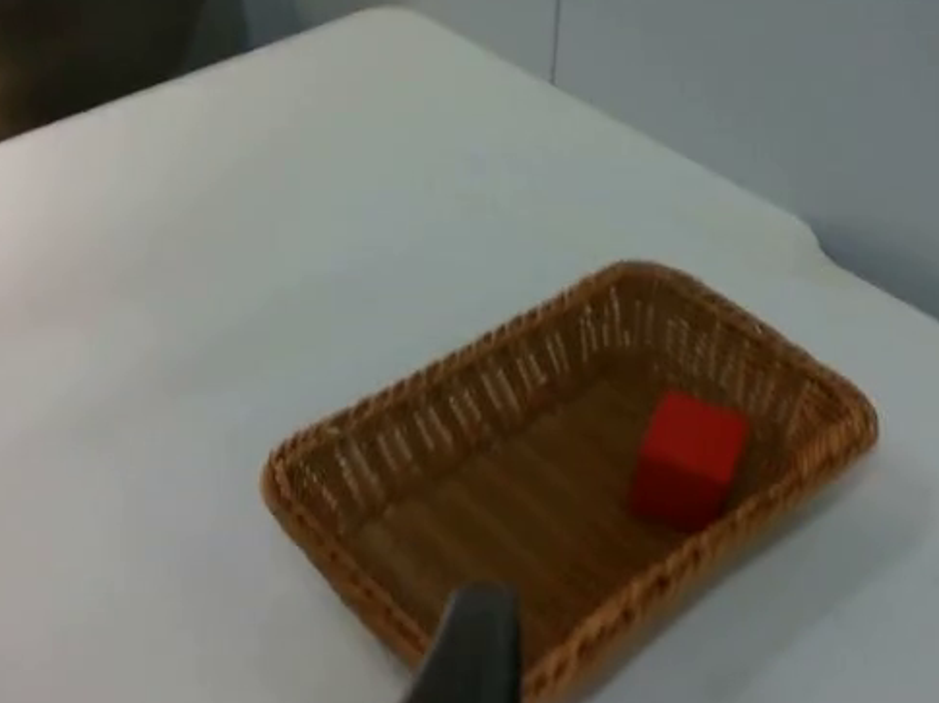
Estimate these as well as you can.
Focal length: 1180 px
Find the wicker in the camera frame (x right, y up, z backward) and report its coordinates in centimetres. (-0.1, -6.9, -66.5)
